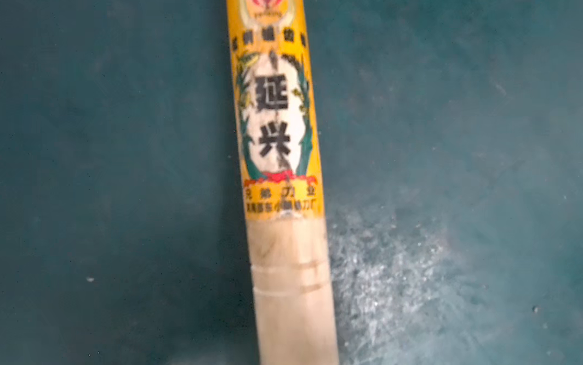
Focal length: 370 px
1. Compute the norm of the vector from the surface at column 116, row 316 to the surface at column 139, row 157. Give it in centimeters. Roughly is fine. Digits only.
5
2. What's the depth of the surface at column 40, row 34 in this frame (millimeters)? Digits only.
105
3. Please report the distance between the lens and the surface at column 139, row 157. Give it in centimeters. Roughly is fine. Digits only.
11
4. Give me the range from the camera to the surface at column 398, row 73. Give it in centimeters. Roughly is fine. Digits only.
12
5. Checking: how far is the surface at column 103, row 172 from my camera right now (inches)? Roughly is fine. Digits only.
4
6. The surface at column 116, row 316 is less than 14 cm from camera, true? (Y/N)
Y.
